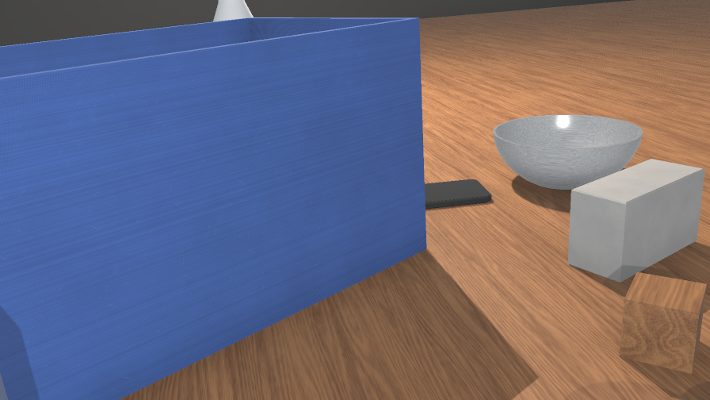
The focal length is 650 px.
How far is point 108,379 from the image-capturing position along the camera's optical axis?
0.430 meters

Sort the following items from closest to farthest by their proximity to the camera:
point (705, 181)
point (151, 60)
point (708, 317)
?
point (151, 60) < point (708, 317) < point (705, 181)

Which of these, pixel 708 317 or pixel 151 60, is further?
pixel 708 317

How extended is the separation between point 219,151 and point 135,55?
26.6cm

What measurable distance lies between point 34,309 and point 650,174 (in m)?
0.506

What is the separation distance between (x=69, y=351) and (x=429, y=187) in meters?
0.480

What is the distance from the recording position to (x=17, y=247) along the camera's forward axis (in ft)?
1.224

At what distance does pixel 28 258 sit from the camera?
1.242 feet

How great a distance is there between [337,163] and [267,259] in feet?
0.321

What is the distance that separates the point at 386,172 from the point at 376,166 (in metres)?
0.014

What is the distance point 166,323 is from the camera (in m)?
0.451

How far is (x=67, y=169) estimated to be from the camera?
0.384 metres

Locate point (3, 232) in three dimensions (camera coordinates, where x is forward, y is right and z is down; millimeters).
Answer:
(366, -199, 19)

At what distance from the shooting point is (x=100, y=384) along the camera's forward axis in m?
0.426

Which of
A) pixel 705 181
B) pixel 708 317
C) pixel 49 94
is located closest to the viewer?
pixel 49 94

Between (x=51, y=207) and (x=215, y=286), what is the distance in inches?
5.29

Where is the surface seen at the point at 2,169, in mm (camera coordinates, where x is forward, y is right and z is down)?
(360, -196, -17)

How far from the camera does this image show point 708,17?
8.290ft

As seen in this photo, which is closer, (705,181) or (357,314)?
(357,314)

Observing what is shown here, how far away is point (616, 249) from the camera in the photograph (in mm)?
539

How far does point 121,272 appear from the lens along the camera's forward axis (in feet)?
1.380

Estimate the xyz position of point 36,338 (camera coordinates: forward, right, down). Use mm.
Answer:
(391, -193, 84)
